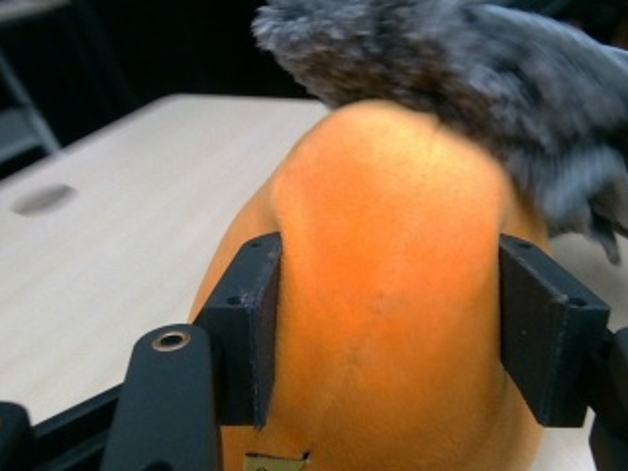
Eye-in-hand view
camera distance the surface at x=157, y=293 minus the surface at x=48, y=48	-147.1 cm
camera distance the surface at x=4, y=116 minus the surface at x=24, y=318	149.6 cm
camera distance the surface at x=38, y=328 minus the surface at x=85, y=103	-163.8 cm
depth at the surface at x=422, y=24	9.2 cm
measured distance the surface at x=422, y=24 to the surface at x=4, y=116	213.8 cm
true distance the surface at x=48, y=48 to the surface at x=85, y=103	23.8 cm
